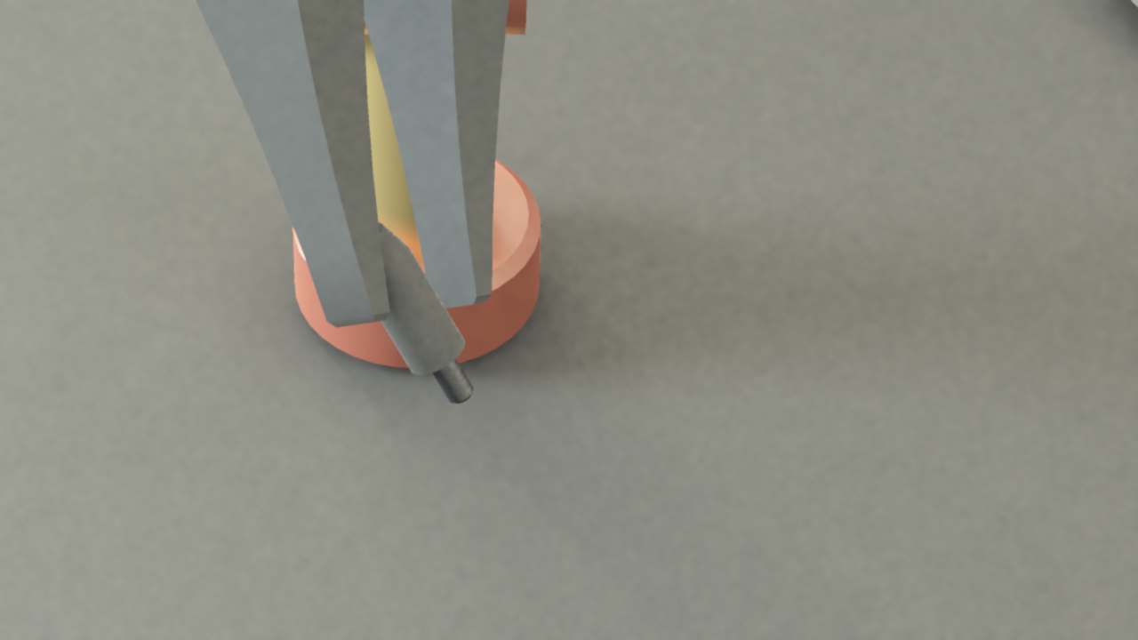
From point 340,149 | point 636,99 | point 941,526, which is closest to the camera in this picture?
point 340,149

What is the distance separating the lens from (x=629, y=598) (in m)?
1.224

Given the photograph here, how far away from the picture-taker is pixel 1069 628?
122.0 centimetres

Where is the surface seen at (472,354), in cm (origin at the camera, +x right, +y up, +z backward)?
(-3.1, -1.1, -129.1)

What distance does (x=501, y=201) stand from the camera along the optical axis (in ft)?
4.268

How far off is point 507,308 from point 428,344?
507mm

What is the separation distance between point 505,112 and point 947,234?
161 mm

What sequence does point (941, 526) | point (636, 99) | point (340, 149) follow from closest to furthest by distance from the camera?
1. point (340, 149)
2. point (941, 526)
3. point (636, 99)

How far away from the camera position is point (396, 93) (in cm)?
79.8

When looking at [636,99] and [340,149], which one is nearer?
[340,149]

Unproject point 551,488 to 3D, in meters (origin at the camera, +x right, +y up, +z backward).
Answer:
(-0.005, -0.053, -1.257)

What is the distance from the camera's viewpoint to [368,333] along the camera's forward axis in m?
1.281

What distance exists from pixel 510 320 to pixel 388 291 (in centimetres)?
51.9

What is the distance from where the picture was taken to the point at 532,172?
1364 mm

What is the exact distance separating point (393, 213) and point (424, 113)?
0.472m

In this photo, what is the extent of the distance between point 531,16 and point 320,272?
66.3 centimetres

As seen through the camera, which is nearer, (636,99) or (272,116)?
(272,116)

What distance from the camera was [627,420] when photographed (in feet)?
4.197

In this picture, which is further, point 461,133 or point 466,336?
point 466,336

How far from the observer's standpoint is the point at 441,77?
0.791m

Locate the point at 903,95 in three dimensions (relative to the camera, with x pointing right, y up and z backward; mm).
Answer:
(118, 79, -1397)

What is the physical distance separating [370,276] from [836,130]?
2.080 ft

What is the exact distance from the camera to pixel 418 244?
1.273 metres
